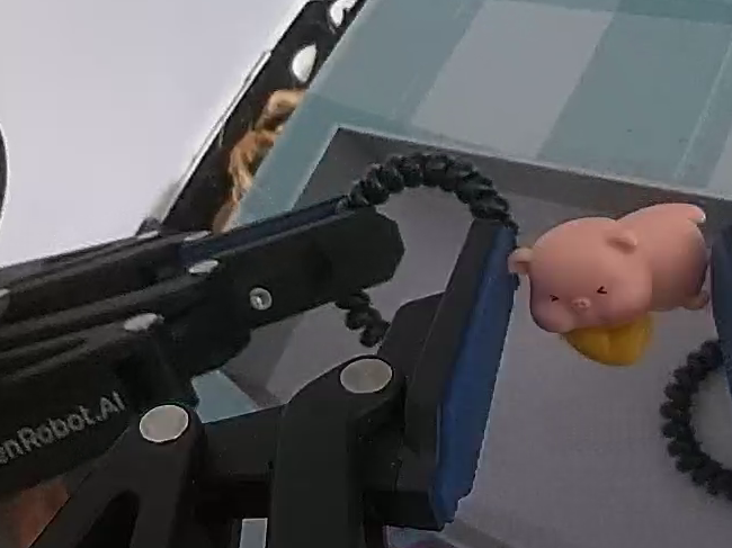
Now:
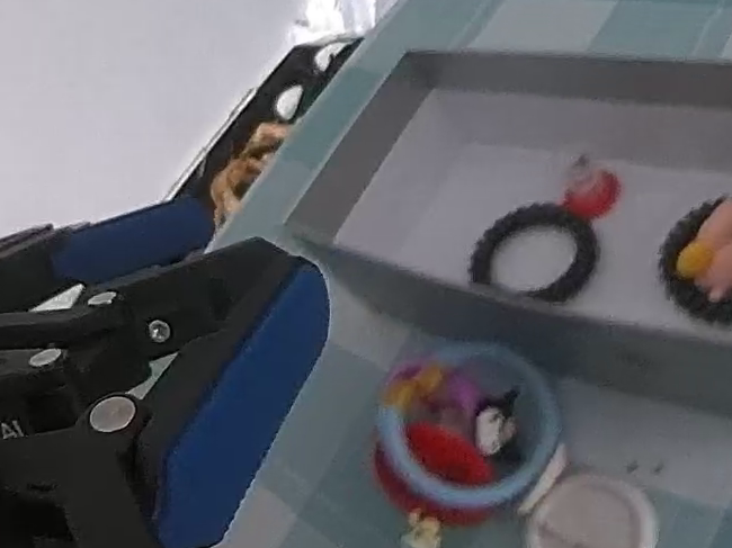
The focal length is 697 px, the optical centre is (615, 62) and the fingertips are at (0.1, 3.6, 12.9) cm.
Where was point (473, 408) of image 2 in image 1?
out of view
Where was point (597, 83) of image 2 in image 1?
[574, 191]
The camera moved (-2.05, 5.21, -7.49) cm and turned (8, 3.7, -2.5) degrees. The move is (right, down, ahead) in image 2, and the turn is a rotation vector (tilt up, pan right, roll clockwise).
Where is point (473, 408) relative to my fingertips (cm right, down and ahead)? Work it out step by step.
In image 1: out of view, so can't triangulate
Depth ~ 19.4 cm
Right of the camera ~ -4.4 cm
Down from the camera ~ 10.7 cm
Offset = (right, down, depth) - fingertips = (-4.4, 10.7, 19.4) - (0.1, 3.6, 12.9) = (-4.5, 7.1, 6.5) cm
Between the fingers? no
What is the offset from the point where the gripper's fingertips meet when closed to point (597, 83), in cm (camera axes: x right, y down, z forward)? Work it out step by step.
In image 1: (574, 191)
Lens distortion: small
With the camera's turn undone = (574, 191) rotated by (-8, -3.7, 2.5) degrees = (518, 293)
Disparity in y = 293 - 83 = 210 px
Pixels from centre = 293 - 62 = 231 px
Depth = (focal length * move down - pixels from centre * move ahead) / disparity = (697 * 5.21 - 231 * (-7.49)) / 210 = (3631.37 - (-1730.19)) / 210 = 5361.56 / 210 = 25.5 cm
Right of the camera = (x - centre x) * depth / focal length = (597 - 615) * 25.5 / 697 = -0.7 cm
Down from the camera = (y - centre y) * depth / focal length = (83 - 62) * 25.5 / 697 = 0.8 cm
Offset = (right, down, depth) - fingertips = (-0.7, 0.8, 25.5) - (0.1, 3.6, 12.9) = (-0.8, -2.8, 12.6) cm
Between the fingers? no
